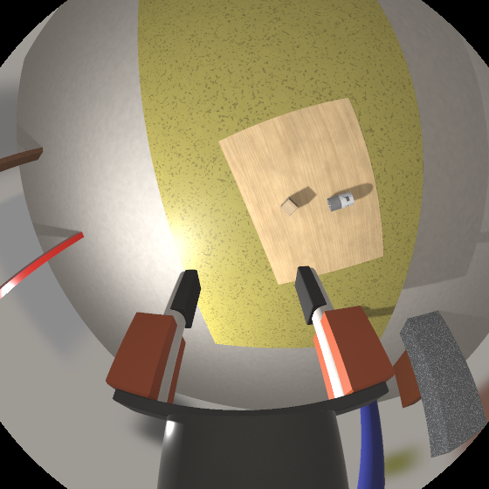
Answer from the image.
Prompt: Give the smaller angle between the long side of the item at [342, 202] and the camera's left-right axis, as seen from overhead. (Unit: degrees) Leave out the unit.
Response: 24

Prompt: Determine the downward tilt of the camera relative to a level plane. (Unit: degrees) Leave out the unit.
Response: 61

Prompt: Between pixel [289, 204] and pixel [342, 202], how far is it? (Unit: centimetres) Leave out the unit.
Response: 12.8

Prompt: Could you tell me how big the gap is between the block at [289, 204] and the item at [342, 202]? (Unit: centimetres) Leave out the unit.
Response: 7.5

